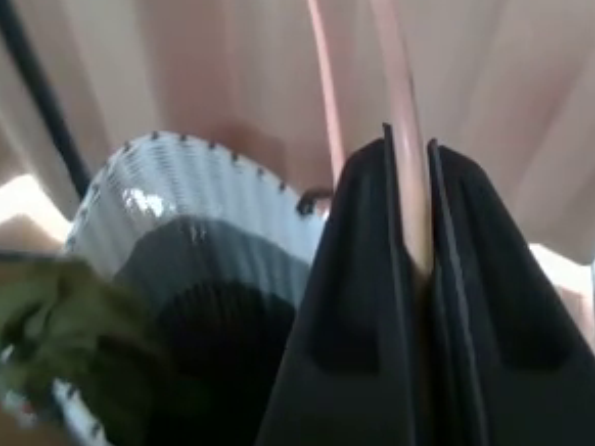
> Between pixel (260,25) and pixel (121,340), which is nearer the lens?
[1] pixel (260,25) [2] pixel (121,340)
2
> How far would I have to move to get from pixel (121,340) to pixel (260,25) in a straight line?
[1] 0.709 m [2] 0.411 m [3] 1.222 m [4] 2.108 m
2
> Based on this photo, what's the distance between pixel (187,258) and pixel (105,271)?
[1] 0.115 m [2] 0.166 m
2
> I need to know which is nearer the camera, pixel (43,389) or pixel (583,234).
[1] pixel (43,389) [2] pixel (583,234)
1
> What's the depth to pixel (105,271)?
[1] 0.786 m [2] 0.214 m [3] 0.510 m [4] 0.330 m
1
> Where along the depth axis is pixel (115,311), counting from the camera?
[1] 1.447 m [2] 0.695 m
2
> How far away from the viewer does pixel (187,258) sit?
[1] 0.523 m [2] 0.937 m
2
> How far would I have to move to get from pixel (43,389) to pixel (115,311) in a straight line?
[1] 0.059 m [2] 0.112 m
2
